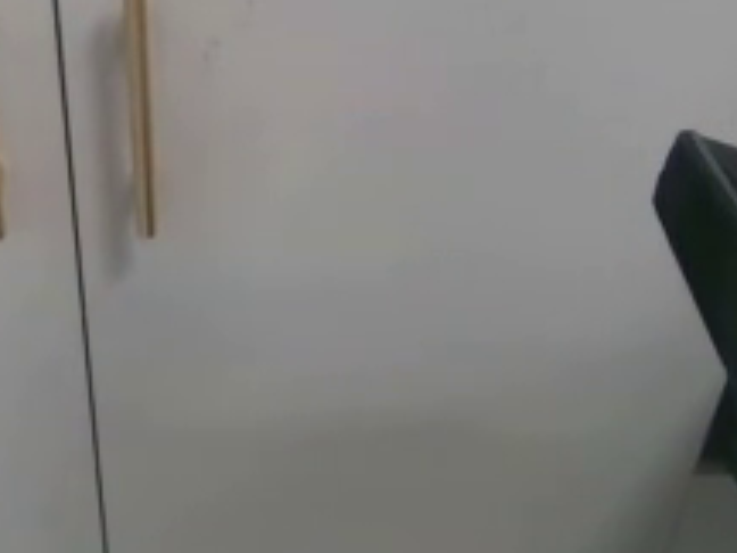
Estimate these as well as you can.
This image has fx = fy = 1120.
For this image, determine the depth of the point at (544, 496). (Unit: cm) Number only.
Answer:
82.3
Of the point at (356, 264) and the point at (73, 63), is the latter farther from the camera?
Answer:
no
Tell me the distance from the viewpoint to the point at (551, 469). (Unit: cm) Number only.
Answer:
80.5
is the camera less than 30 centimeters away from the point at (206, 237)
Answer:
no
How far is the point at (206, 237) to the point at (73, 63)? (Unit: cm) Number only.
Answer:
13.2
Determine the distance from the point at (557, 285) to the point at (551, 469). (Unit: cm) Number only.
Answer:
16.9
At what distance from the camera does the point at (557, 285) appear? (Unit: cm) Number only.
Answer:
69.4
